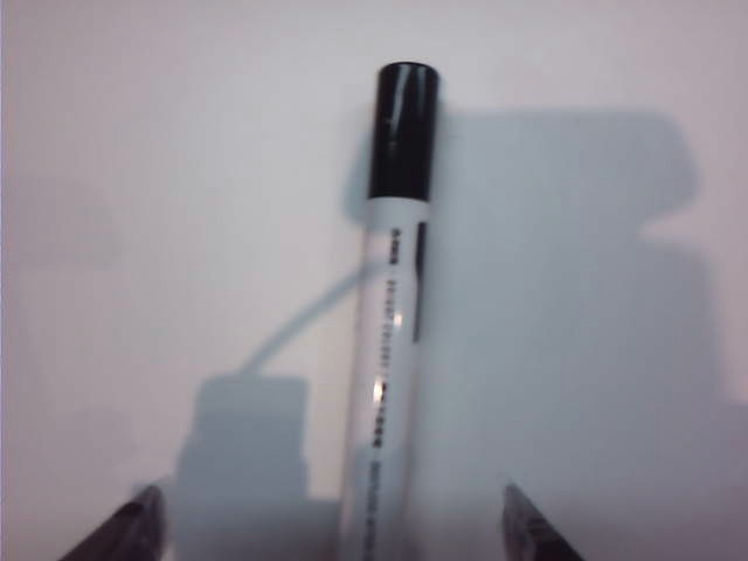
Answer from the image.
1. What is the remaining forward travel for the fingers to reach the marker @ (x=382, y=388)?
around 2.7 centimeters
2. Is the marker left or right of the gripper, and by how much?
0.9 centimeters right
